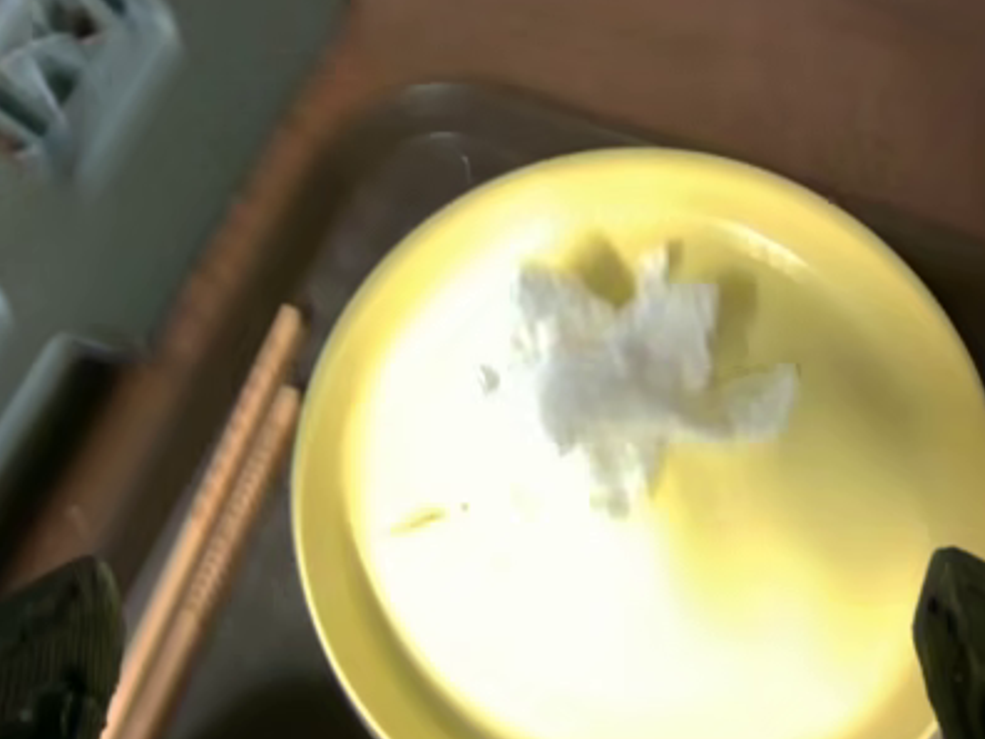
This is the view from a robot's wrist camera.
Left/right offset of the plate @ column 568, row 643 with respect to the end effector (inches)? Right: 0.7 in
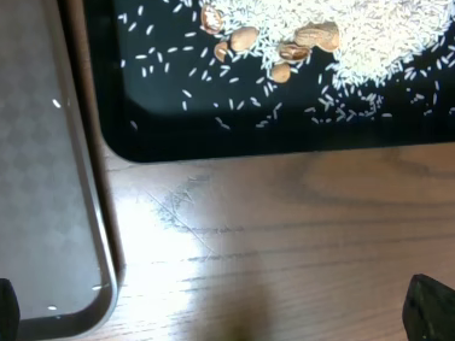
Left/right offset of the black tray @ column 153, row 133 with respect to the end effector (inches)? Left: 1.4 in
